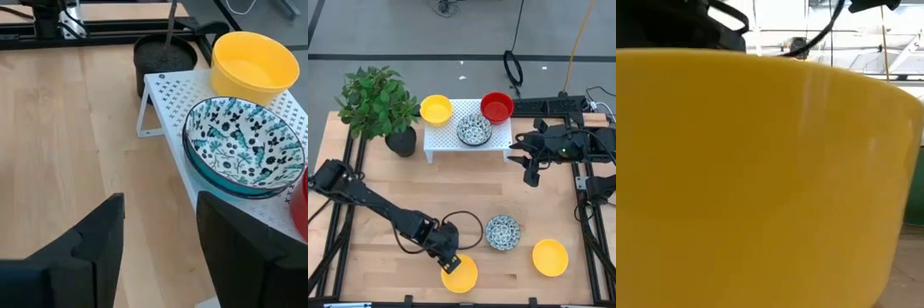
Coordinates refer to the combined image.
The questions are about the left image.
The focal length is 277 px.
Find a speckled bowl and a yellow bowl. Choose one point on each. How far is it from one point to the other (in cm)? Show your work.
Speckled bowl: at (245, 146), depth ≈ 32.5 cm
Yellow bowl: at (254, 63), depth ≈ 42.7 cm
Offset in the image plane ≈ 14.4 cm
Depth offset = 42.7 − 32.5 = 10.2 cm
Distance = √(offset in the image plane² + depth offset²) = √(14.4² + 10.2²) = 17.6 cm
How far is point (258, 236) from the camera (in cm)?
6.8
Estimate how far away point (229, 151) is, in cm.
32.5
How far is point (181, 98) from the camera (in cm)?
39.1
